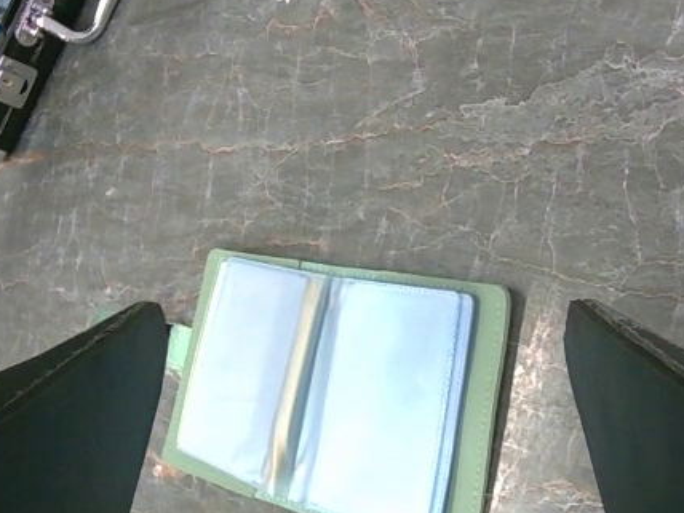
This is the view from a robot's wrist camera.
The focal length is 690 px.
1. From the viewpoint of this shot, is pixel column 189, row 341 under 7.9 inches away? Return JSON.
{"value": false}
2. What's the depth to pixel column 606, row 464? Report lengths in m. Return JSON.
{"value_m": 0.124}
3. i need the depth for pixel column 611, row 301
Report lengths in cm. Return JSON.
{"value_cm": 23.7}
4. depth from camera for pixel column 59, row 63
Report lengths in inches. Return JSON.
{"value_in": 18.3}
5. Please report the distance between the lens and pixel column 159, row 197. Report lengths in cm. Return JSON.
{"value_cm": 38.1}
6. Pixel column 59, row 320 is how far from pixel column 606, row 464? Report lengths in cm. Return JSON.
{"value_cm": 35.6}
